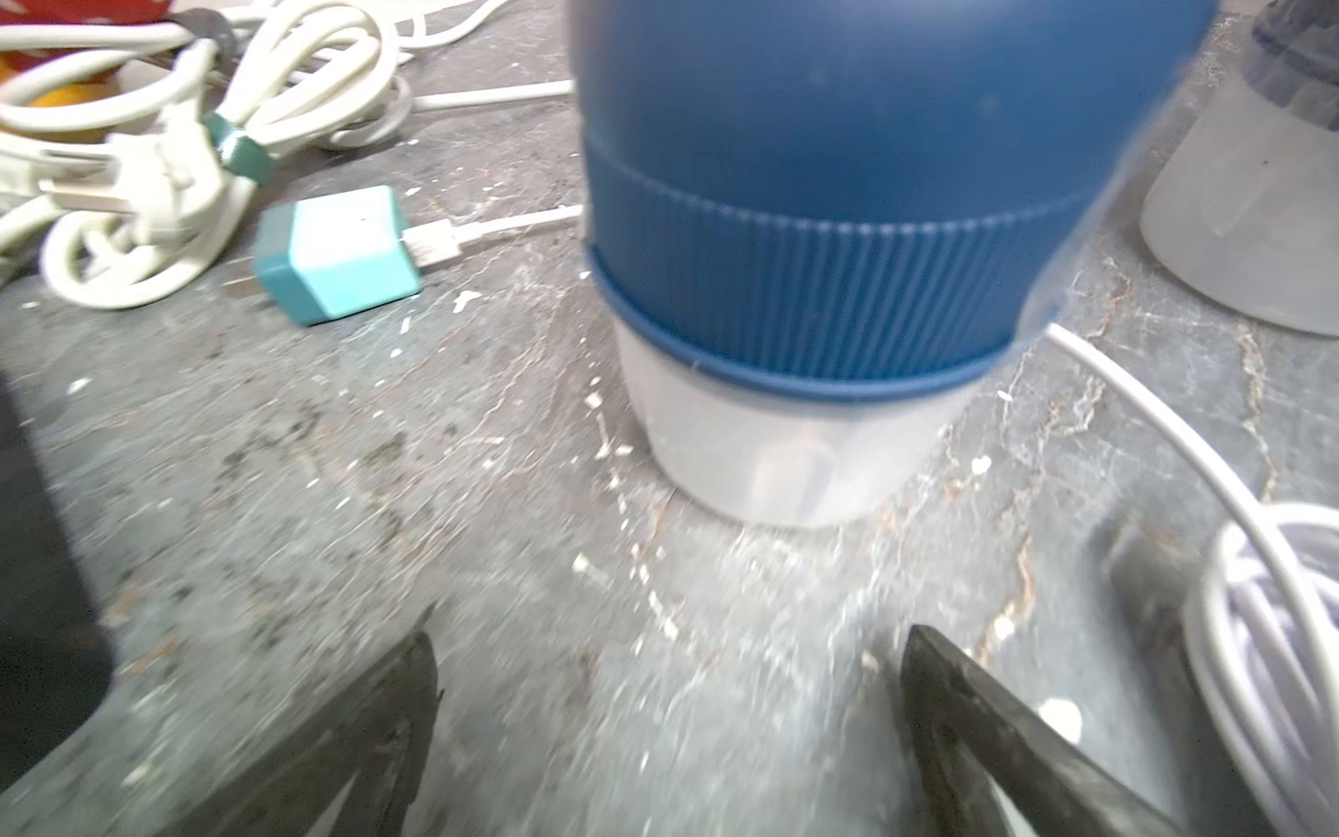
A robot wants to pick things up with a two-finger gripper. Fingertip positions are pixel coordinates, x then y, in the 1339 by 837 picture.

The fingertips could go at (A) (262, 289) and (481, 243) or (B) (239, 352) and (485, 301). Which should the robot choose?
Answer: A

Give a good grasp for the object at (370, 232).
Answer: [[423, 299], [423, 218]]

